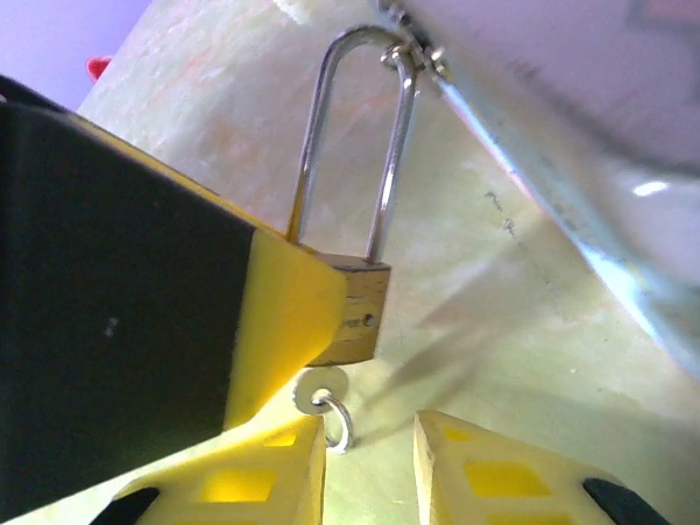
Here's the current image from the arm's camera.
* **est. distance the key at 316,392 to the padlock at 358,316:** 2.7 cm
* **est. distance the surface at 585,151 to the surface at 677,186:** 2.4 cm
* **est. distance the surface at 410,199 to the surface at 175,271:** 9.5 cm
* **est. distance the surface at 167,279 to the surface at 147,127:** 31.5 cm
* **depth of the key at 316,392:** 12.0 cm
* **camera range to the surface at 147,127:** 33.5 cm
